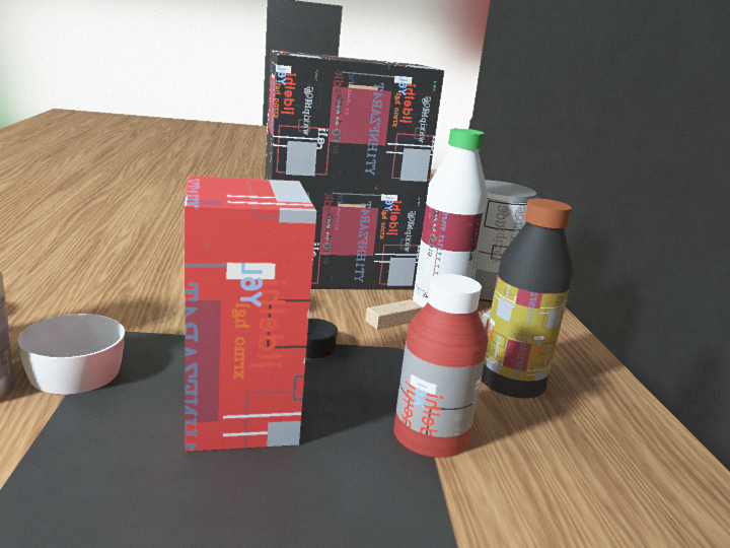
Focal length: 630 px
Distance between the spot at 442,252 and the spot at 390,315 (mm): 74 millimetres
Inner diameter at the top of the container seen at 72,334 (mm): 64 millimetres
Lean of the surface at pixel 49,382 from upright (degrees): 11 degrees
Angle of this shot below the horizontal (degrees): 21 degrees
